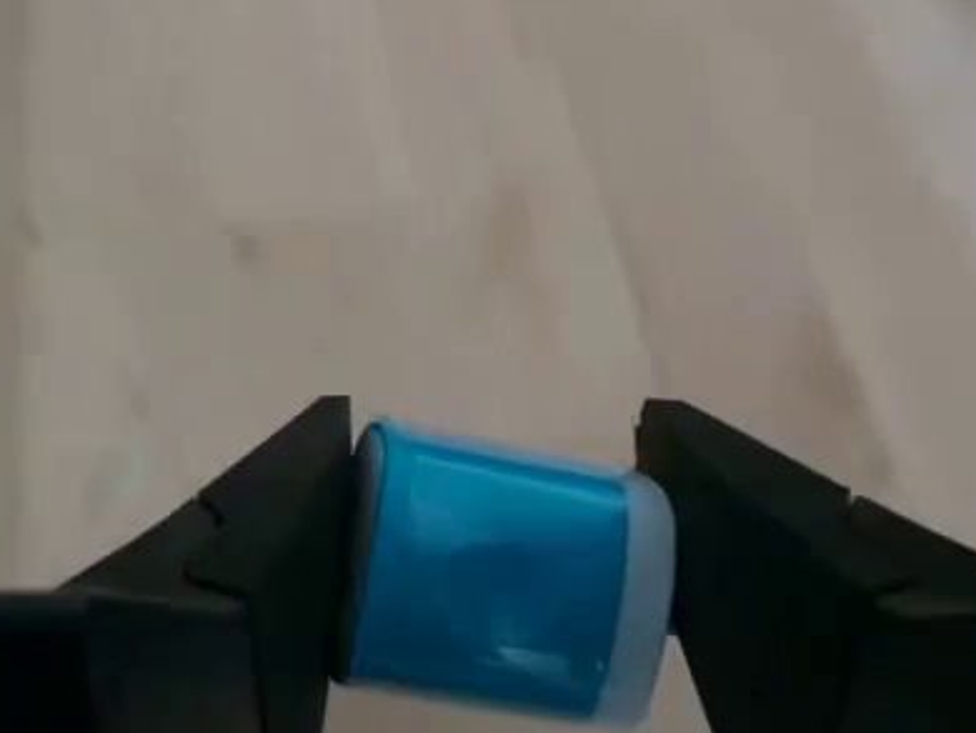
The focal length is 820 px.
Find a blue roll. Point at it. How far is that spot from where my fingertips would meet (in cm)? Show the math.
Where the fingertips would meet: pixel (495, 431), depth ≈ 10.9 cm
Blue roll: pixel (514, 544), depth ≈ 7.9 cm
Ahead = object depth − fingertip depth = 7.9 − 10.9 = -3.0 cm
Right of the fingertips ≈ -0.1 cm
Down from the fingertips ≈ 0.6 cm
Total distance = √(ahead² + right² + down²) = √((-3.0)² + (-0.1)² + 0.6²) = 3.1 cm
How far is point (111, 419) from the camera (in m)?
0.161
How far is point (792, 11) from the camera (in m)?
0.223
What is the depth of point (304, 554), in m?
0.074
